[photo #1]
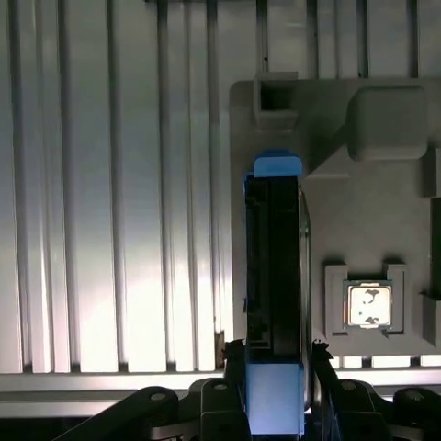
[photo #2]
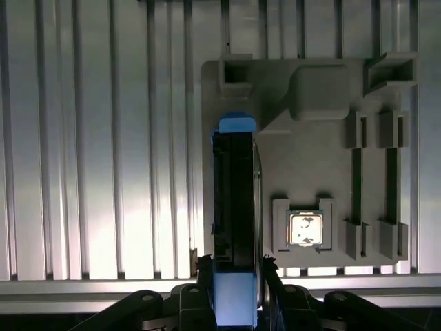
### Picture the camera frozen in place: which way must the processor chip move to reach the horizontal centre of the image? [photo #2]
left

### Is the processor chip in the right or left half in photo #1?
right

